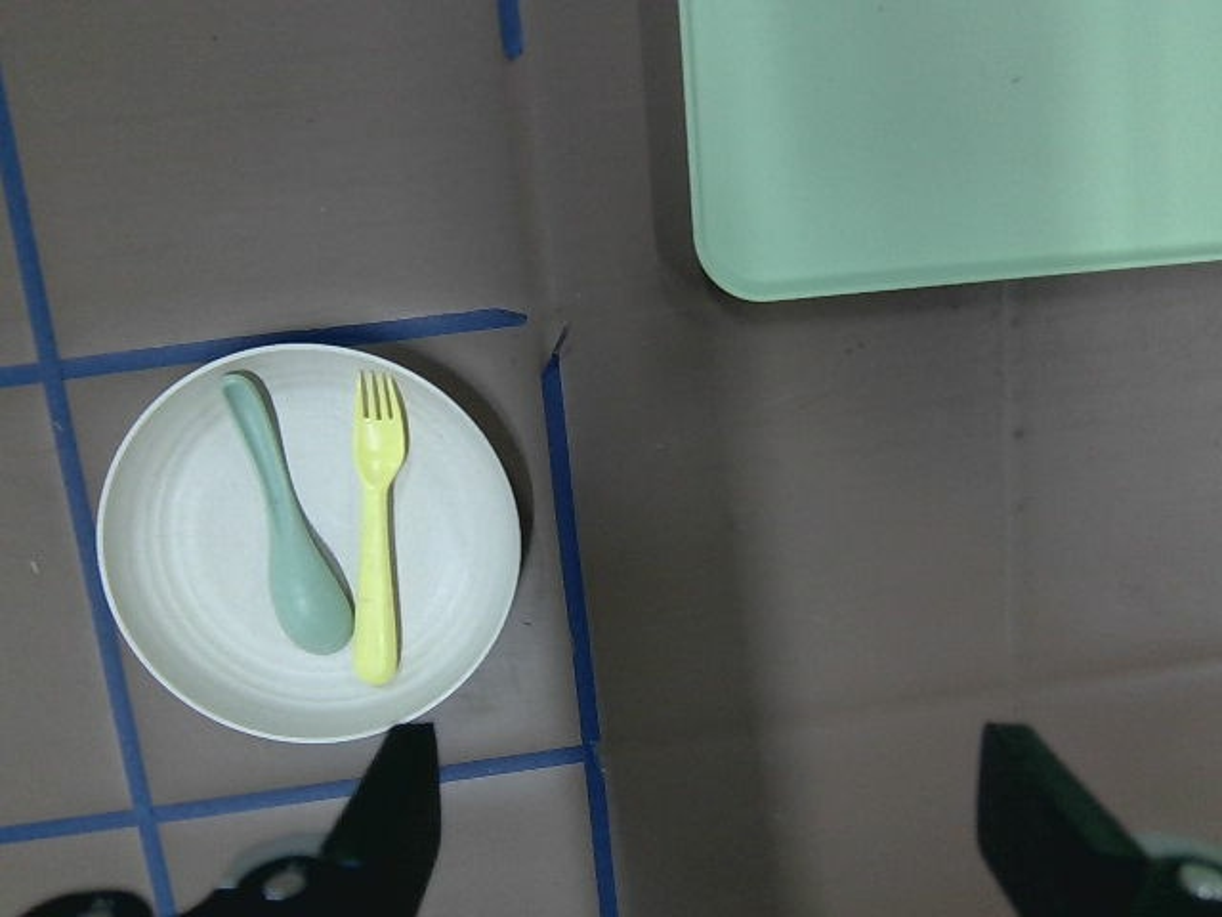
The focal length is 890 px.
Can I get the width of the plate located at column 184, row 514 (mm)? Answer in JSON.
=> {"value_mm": 207}
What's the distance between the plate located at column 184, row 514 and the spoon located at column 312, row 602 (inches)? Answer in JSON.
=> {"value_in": 3.1}
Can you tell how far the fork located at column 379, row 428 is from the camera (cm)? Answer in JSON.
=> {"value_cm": 45.4}
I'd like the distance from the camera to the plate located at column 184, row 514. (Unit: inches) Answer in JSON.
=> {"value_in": 18.1}
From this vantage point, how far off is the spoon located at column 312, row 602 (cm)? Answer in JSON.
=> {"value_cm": 46.7}
